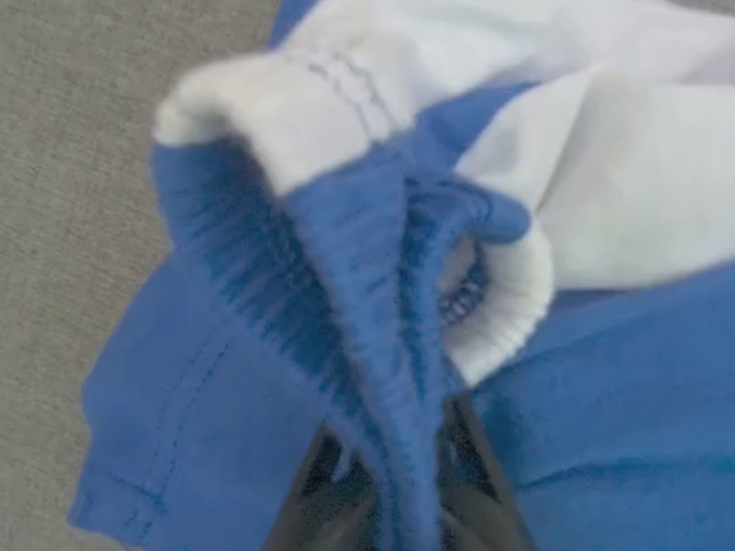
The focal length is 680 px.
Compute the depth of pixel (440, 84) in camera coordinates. About 147 mm
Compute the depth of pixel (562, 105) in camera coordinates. About 144 mm
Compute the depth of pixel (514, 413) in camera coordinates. About 142 mm
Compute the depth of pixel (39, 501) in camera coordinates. About 183 mm
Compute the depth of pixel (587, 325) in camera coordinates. About 144 mm
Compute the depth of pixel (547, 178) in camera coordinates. About 144 mm
